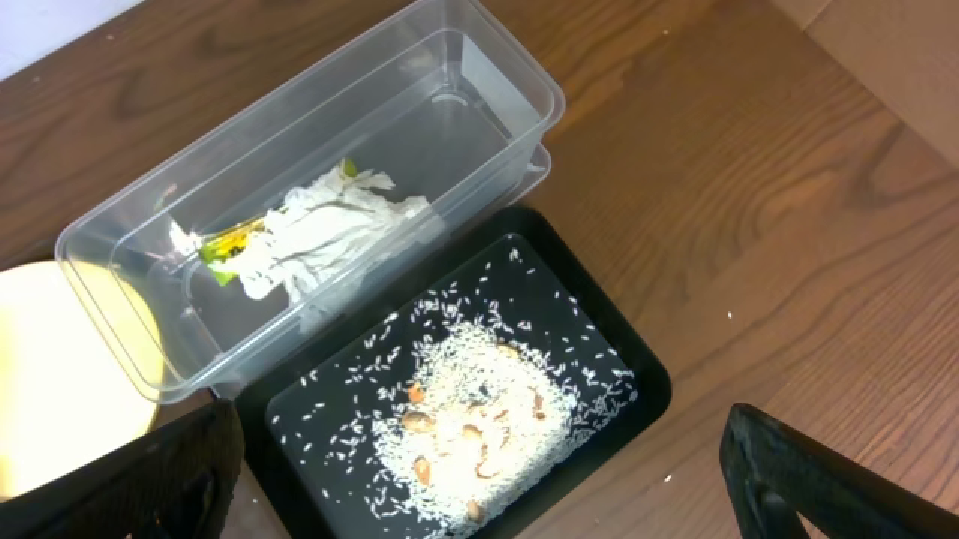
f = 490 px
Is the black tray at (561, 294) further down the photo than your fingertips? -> No
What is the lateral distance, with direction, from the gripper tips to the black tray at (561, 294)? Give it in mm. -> Right: 68 mm
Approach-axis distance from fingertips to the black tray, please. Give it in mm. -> 283 mm
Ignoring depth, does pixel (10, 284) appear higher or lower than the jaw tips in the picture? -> Higher
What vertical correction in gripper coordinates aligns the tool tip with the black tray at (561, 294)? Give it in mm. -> Down: 114 mm
